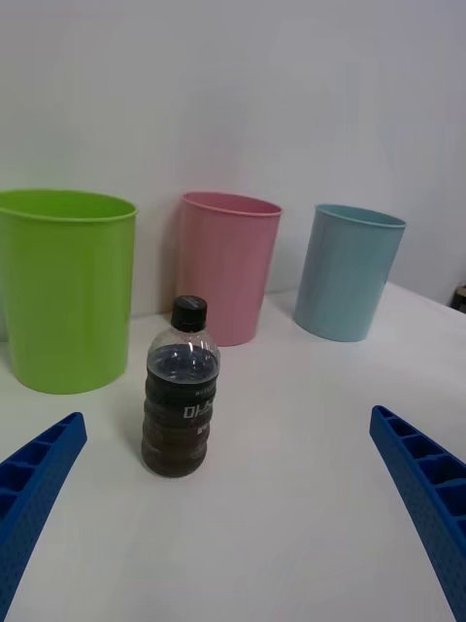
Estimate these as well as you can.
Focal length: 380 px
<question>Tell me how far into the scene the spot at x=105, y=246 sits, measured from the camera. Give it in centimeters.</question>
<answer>41.5 cm</answer>
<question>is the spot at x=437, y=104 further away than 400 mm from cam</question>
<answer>yes</answer>
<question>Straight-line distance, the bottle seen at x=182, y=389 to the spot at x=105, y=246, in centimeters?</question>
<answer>18.6 cm</answer>
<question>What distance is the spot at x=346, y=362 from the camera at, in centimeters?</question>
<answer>64.0 cm</answer>
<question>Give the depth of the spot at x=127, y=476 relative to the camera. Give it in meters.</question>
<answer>0.378 m</answer>
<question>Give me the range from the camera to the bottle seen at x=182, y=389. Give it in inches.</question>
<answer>13.2 in</answer>
